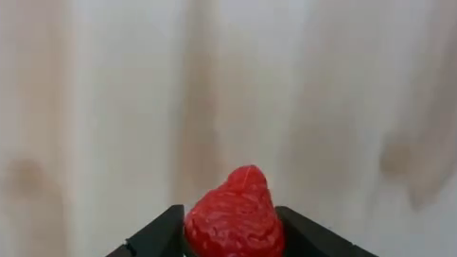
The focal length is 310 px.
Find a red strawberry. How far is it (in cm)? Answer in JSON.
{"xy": [234, 232], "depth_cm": 8.6}
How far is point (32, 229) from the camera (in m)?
0.141
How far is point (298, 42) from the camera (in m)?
0.123
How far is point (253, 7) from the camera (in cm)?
11.9
